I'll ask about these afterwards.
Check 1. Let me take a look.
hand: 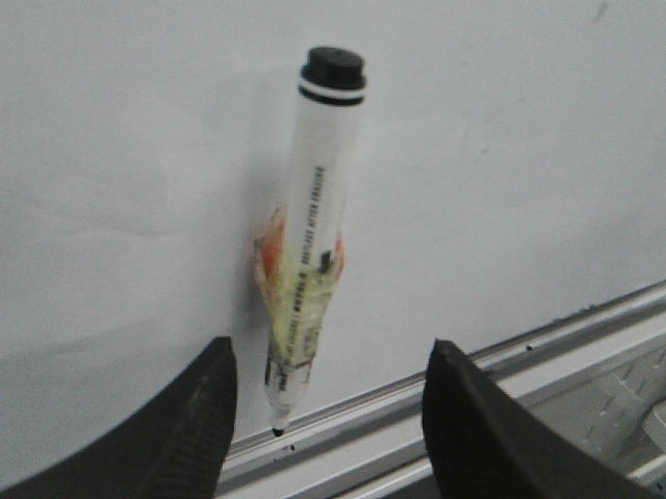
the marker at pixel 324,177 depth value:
4.9 inches
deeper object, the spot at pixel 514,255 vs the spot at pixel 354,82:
the spot at pixel 514,255
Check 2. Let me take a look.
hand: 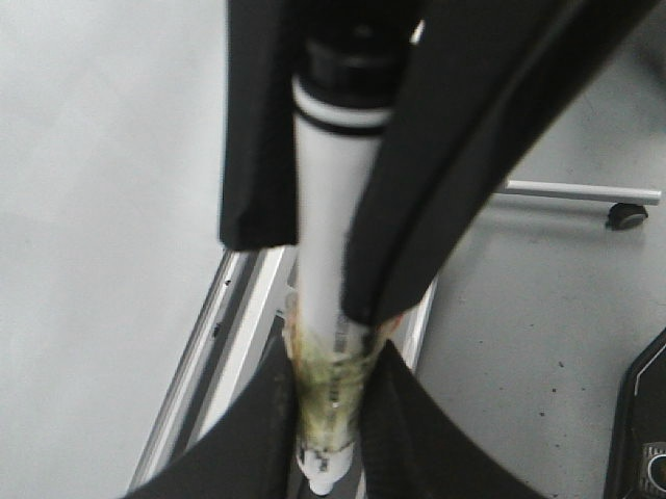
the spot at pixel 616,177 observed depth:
44.0 inches
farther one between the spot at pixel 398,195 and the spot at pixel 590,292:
the spot at pixel 590,292
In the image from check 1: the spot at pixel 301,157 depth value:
4.9 inches
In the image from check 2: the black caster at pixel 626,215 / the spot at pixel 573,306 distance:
8.5 inches
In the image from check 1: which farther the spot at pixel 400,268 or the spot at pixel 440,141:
the spot at pixel 400,268
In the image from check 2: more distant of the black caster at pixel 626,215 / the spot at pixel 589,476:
the black caster at pixel 626,215
